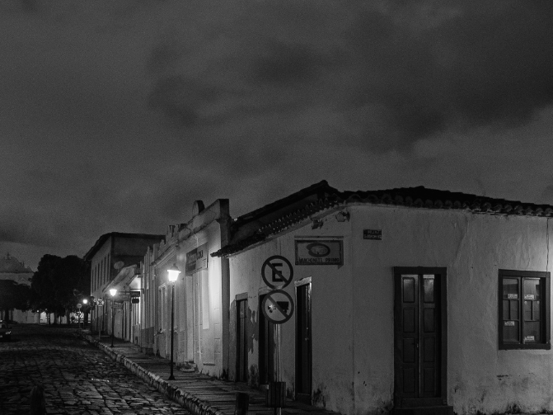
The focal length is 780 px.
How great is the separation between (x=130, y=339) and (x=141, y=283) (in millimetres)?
5961

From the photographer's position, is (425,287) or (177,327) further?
(177,327)

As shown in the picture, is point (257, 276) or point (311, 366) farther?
point (257, 276)

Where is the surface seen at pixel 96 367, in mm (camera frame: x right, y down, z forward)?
(-6043, 5391, 26294)

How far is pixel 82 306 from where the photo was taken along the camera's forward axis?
78.7 metres

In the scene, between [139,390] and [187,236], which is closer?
[139,390]

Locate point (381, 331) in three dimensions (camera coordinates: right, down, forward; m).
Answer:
(1.70, 2.00, 12.44)

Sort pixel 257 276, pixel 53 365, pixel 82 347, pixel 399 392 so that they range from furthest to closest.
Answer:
pixel 82 347 > pixel 53 365 > pixel 257 276 > pixel 399 392

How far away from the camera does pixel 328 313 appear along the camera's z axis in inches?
506

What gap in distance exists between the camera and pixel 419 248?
12806mm

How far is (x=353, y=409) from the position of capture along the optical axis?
40.1 feet

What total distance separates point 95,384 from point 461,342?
10.7 meters

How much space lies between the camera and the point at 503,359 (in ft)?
43.1

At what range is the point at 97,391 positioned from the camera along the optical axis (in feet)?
59.0

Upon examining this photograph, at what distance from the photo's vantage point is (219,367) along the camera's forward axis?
20.5 metres

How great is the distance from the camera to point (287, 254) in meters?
15.6

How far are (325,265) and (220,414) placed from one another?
2.96m

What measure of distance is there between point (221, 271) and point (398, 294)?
28.8 feet

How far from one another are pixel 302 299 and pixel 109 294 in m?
37.5

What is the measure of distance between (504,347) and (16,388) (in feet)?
38.7

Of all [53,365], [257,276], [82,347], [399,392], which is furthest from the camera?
[82,347]

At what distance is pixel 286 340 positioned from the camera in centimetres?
1538

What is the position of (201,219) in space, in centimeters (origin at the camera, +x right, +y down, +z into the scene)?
(-229, 39, 2397)
